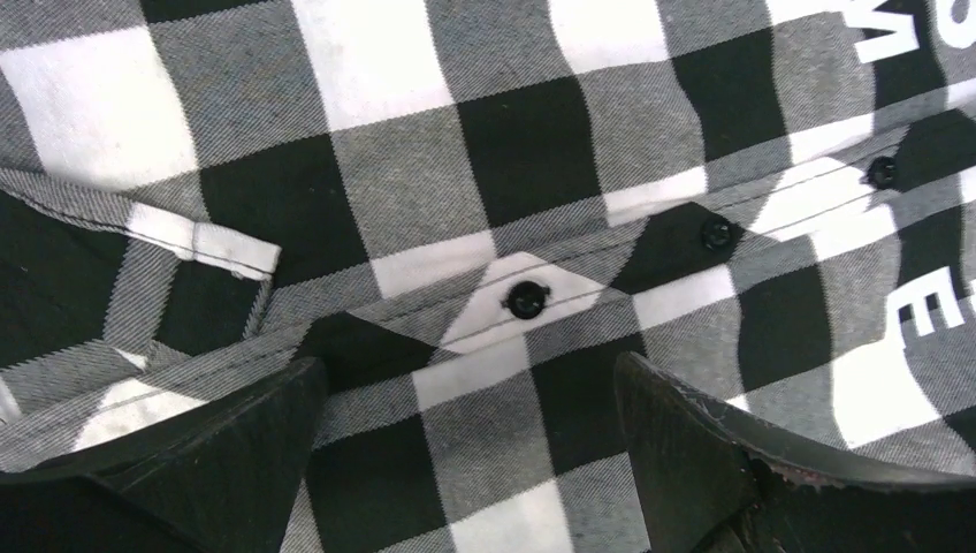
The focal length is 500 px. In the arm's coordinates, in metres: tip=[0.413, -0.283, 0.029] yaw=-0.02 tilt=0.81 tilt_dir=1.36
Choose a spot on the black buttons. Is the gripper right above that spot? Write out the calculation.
Black buttons: at (527, 298)
Where the gripper would land: (463, 358)
Offset right in the image ≈ 0.022 m
Offset up in the image ≈ 0.018 m
Image right, in the arm's axes = (cos(yaw), sin(yaw)) = (cos(-0.02), sin(-0.02)) = (1.000, -0.020)
Image up, in the arm's axes = (-sin(yaw), cos(yaw)) = (0.020, 1.000)
Move = offset right × image right + offset up × image up = 0.022 × (1.000, -0.020) + 0.018 × (0.020, 1.000) = (0.022, 0.018) m
Target = tip + move = (0.413, -0.283) + (0.022, 0.018) = (0.435, -0.265) m
Distance to move = √(0.022² + 0.018²) = 0.028 m
Lined up (within 0.02 m)? 0.028 ≥ 0.02, so no
